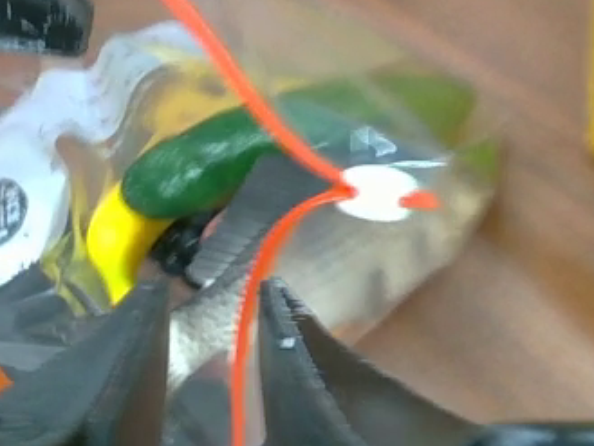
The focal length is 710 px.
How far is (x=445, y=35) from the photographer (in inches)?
16.84

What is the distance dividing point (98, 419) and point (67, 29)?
0.443 ft

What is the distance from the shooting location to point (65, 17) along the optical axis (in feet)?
0.585

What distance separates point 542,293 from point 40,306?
0.269 meters

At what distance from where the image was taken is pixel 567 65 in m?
0.409

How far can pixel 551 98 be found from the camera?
0.407 metres

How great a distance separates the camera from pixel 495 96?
1.359ft

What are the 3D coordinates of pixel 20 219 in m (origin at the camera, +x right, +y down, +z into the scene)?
(-0.089, -0.001, 0.220)

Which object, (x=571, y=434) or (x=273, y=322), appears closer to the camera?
(x=571, y=434)

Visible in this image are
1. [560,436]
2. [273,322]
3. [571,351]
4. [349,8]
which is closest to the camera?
[560,436]

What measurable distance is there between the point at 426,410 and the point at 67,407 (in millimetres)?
40

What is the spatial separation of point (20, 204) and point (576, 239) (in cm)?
29.0

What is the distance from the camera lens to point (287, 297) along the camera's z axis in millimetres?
129

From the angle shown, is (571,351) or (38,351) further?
(571,351)

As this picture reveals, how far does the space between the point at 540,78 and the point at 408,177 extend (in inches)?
10.21

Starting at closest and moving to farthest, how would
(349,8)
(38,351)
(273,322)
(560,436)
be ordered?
(560,436), (273,322), (38,351), (349,8)

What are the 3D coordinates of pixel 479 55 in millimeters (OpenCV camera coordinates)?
(104, -97, 421)

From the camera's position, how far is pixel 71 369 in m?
0.091

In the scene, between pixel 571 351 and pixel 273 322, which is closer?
pixel 273 322

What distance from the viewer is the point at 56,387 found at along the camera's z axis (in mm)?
84

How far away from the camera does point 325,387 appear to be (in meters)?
0.088

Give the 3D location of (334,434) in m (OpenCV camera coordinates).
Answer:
(0.003, 0.020, 0.069)
